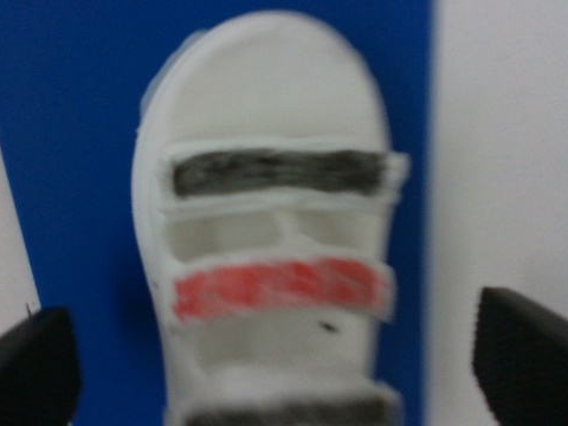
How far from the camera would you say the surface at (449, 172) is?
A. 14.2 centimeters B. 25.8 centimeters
A. 14.2 centimeters
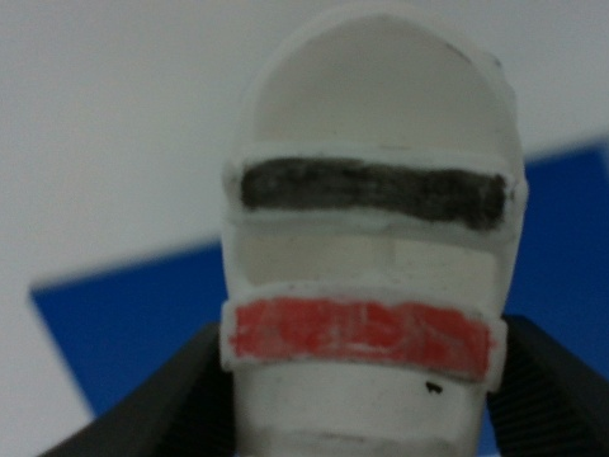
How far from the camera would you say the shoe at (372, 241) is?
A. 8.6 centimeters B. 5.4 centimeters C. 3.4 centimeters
A. 8.6 centimeters
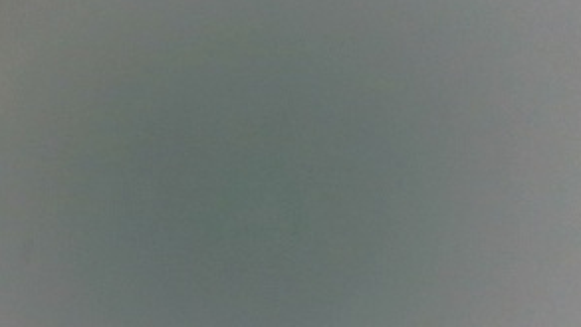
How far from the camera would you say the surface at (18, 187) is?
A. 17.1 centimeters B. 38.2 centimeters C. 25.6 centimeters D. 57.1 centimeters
C. 25.6 centimeters
